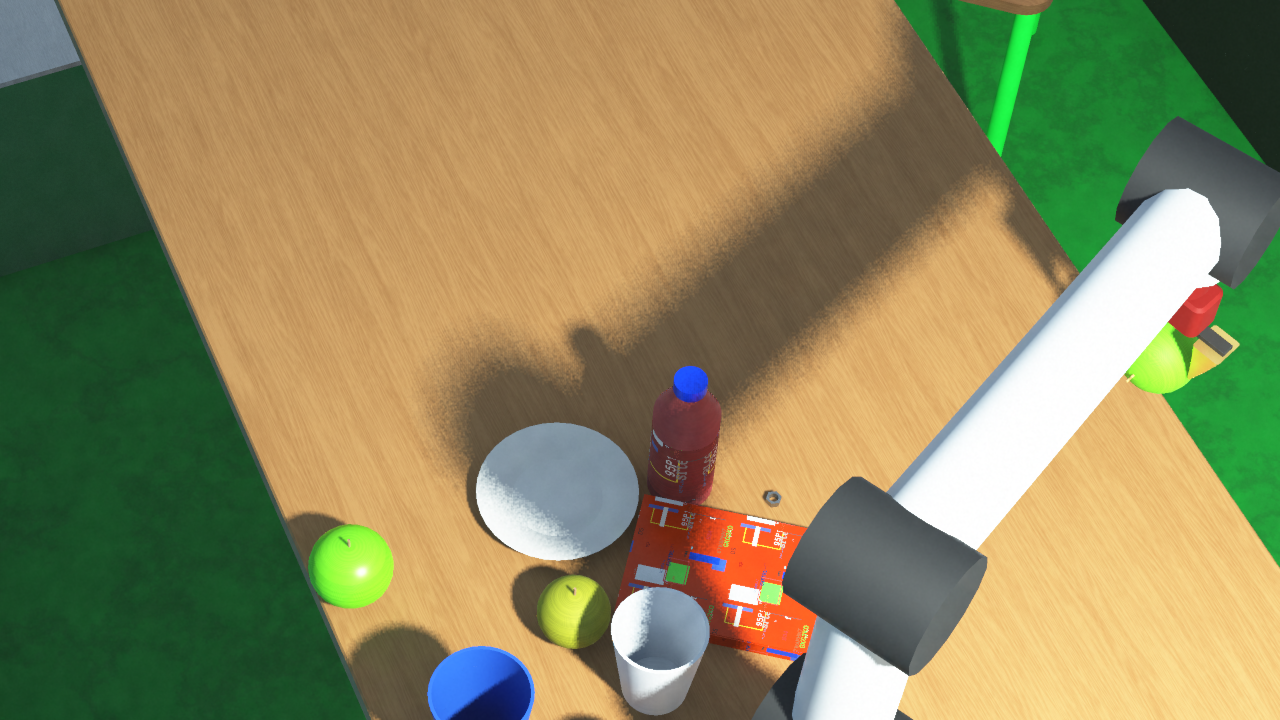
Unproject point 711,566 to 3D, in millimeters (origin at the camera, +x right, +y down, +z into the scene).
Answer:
(64, 186, 2312)

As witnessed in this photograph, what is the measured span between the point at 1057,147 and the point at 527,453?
166.0 centimetres

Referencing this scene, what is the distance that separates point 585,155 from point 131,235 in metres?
1.23

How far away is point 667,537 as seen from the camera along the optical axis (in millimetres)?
2328

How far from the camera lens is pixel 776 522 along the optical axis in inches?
92.21

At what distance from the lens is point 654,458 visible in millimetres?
2322

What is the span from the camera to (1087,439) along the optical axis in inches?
95.71

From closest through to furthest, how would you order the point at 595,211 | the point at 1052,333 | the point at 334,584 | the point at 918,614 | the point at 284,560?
the point at 918,614 < the point at 1052,333 < the point at 334,584 < the point at 595,211 < the point at 284,560

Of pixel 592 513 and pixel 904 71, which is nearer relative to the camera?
pixel 592 513

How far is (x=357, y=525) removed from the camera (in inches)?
89.38

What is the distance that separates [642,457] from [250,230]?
46.3 cm

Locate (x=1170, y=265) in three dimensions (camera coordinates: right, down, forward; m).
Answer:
(0.422, -0.075, 2.045)

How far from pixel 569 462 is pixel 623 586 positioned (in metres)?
0.15

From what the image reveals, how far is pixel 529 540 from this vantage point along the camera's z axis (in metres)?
2.32

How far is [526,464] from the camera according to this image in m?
2.38

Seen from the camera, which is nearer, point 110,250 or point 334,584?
point 334,584

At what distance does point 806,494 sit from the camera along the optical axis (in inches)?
93.72
